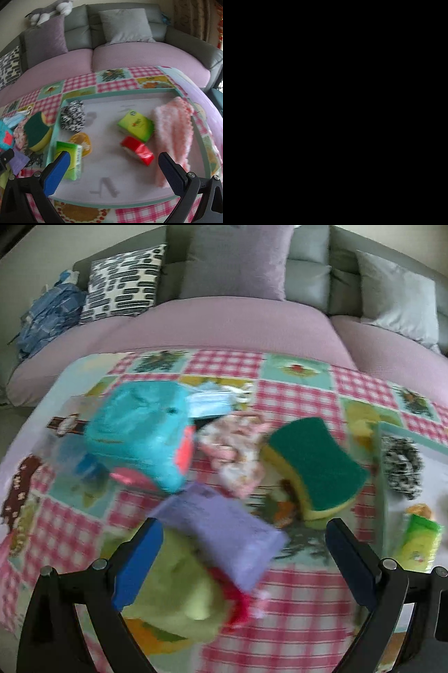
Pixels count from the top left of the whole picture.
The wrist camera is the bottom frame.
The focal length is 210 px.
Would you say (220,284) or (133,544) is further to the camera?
(220,284)

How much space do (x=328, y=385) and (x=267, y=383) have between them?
0.10 meters

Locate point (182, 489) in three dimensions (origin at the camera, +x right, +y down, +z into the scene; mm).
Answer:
(-39, 37, 192)

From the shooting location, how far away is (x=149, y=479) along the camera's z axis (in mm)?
164

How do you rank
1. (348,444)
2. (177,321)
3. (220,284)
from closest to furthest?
(348,444) < (177,321) < (220,284)

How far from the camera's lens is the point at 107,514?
0.624 feet

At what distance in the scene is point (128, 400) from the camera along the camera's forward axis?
0.16 meters

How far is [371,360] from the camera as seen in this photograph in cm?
39.6

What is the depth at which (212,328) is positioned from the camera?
45.0 centimetres

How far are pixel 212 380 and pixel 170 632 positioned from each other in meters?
0.32

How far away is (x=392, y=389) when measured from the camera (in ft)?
0.95

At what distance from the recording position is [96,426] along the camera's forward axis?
0.14 meters

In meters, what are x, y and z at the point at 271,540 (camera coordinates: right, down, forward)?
(0.037, 0.073, 0.155)

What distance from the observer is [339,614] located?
4.59 inches

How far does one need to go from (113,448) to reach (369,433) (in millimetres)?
285

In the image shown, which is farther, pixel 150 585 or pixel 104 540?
pixel 104 540

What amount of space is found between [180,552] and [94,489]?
5.25 inches
